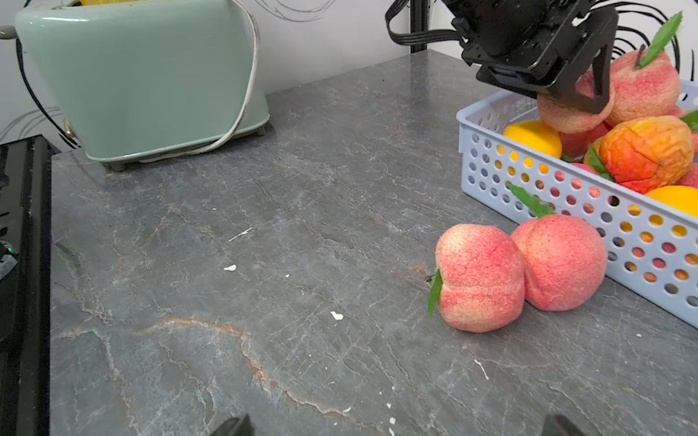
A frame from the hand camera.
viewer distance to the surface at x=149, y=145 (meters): 0.480
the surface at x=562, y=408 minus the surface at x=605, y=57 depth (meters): -0.051
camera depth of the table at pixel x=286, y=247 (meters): 0.351
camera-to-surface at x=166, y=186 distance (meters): 0.458
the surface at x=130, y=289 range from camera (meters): 0.334
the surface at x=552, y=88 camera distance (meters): 0.244
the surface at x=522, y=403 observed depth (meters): 0.208
